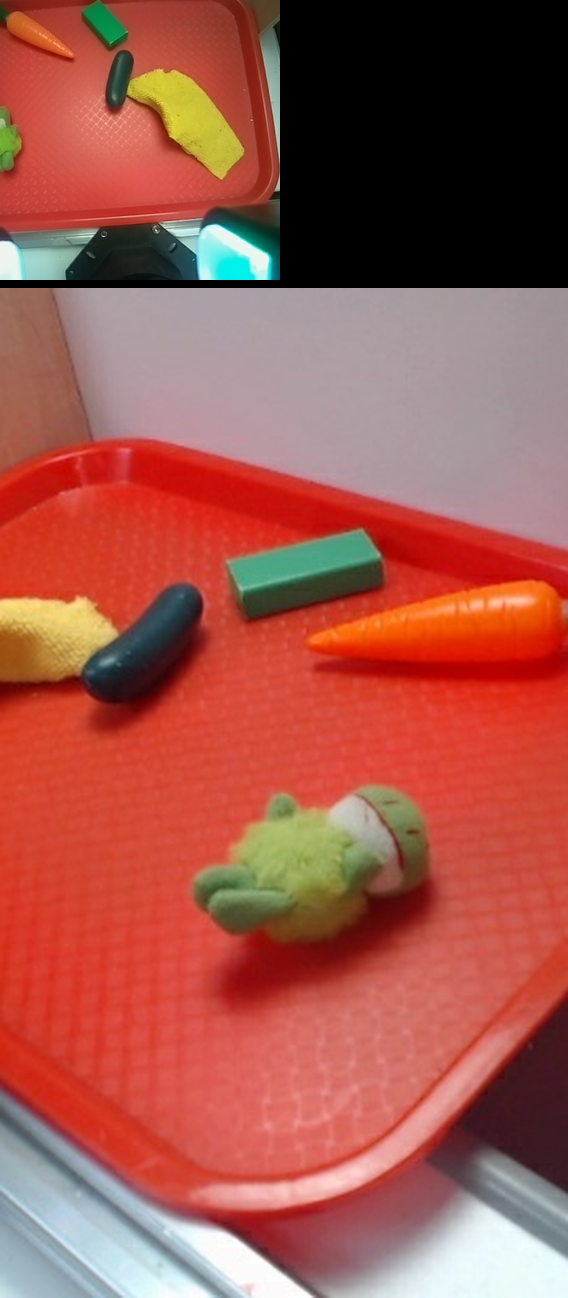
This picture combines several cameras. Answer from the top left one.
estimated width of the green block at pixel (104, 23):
3.3 cm
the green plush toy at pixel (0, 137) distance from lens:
25.9 cm
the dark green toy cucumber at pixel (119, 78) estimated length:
7.0 cm
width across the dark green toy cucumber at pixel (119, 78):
2.5 cm
